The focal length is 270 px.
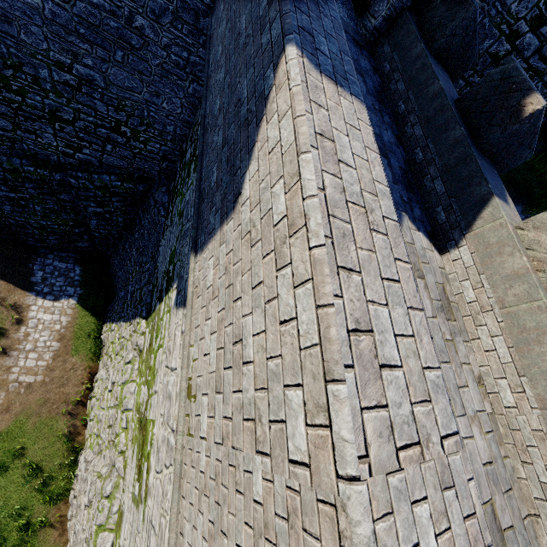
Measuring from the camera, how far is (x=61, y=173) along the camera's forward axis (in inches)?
432

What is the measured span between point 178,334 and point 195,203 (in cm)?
310

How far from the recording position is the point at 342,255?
1692 millimetres

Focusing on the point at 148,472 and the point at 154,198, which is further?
the point at 154,198

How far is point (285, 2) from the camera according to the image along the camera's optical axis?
9.22 ft

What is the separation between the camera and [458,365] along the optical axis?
12.8ft

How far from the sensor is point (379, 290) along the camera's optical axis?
1.77 meters

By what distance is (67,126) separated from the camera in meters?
9.41

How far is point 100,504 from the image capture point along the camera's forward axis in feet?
29.0

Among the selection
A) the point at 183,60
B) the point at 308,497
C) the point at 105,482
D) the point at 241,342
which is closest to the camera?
the point at 308,497

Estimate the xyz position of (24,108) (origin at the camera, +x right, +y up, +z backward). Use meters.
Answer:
(-8.02, 5.30, -8.80)

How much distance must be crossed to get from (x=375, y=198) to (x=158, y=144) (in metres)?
10.5

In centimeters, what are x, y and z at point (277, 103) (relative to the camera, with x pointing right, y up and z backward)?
(3, 154, -248)

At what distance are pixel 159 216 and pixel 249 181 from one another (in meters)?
9.79

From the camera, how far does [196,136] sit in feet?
27.5

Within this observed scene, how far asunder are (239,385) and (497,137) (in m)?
5.94

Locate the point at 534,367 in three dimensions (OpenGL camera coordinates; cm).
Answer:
(348, -126, -365)

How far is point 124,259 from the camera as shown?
45.1ft

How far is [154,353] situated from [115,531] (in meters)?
5.58

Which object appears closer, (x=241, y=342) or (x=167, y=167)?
(x=241, y=342)

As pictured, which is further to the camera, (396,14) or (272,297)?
(396,14)

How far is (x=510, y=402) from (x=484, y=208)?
2.93 m

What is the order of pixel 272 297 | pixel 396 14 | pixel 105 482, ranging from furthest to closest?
pixel 105 482
pixel 396 14
pixel 272 297
